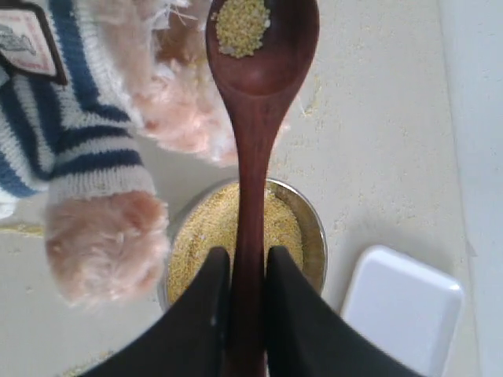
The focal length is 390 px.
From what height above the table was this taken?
The lens's height over the table is 31.1 centimetres.
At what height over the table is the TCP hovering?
The tool tip's height over the table is 20.6 centimetres.
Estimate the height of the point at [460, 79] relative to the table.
Measured up from the table, the point at [460, 79] is at 1.6 centimetres.
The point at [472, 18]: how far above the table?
Relative to the table, the height of the point at [472, 18] is 3.9 centimetres.
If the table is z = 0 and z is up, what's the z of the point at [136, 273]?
Measured up from the table, the point at [136, 273] is at 15.9 centimetres.
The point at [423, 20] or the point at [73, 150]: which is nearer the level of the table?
Of the point at [423, 20] and the point at [73, 150], the point at [423, 20] is lower.
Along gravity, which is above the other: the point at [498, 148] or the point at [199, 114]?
The one that's higher is the point at [199, 114].
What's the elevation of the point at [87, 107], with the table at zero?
The point at [87, 107] is 13.6 centimetres above the table.
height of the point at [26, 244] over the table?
Relative to the table, the height of the point at [26, 244] is 0.0 centimetres.
